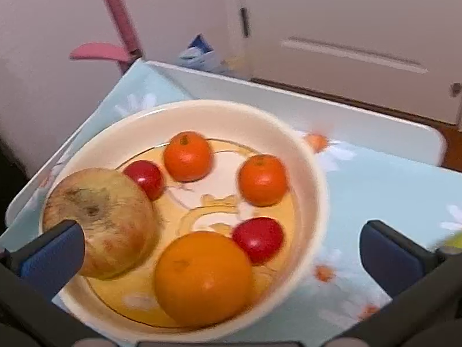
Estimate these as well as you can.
**If the orange seen at <202, 279> stays put, which way does the light blue daisy-print cloth seen at <427, 201> go to reach it, right or left?**
Left.

**Within the camera frame, is the bowl seen at <228, 123> situated up or down from the orange seen at <202, 279>?**
Up.

**If the bowl seen at <228, 123> stays put, does the orange seen at <202, 279> need a nudge closer to the camera or farther from the camera to meet it?**
Farther.

